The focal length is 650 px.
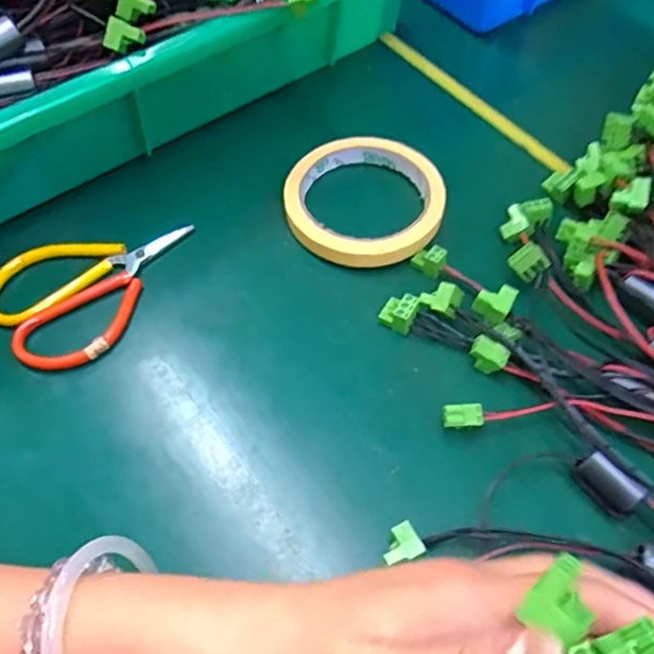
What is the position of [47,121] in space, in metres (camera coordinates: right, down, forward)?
(-0.144, -0.106, 0.336)

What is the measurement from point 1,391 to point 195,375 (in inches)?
3.85

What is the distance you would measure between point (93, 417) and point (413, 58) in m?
0.338

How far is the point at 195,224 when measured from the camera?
0.389 m

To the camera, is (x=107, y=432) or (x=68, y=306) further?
(x=68, y=306)

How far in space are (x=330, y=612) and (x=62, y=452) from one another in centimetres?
19.0

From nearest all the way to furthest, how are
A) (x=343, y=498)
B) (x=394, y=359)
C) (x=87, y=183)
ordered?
(x=343, y=498) < (x=394, y=359) < (x=87, y=183)

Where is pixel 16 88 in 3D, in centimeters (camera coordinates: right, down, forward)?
(-16.0, -12.3, 33.8)

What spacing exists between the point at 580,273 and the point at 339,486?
0.596ft

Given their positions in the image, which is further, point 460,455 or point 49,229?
point 49,229

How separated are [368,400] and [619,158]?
21.3cm

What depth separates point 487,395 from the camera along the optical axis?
1.133 feet

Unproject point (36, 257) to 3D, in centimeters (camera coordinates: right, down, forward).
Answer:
(-16.5, -3.9, 37.1)

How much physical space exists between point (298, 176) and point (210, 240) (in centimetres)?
6.8

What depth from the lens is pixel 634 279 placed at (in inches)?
14.08

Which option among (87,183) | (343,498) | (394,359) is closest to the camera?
(343,498)

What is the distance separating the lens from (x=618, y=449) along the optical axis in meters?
0.320

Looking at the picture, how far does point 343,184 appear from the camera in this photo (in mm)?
421

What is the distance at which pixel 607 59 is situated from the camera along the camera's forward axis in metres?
0.651

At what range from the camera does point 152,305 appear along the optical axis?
35.9cm

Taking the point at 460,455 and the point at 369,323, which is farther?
the point at 369,323

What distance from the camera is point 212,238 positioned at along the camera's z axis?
0.386 meters

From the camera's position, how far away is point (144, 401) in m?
0.328
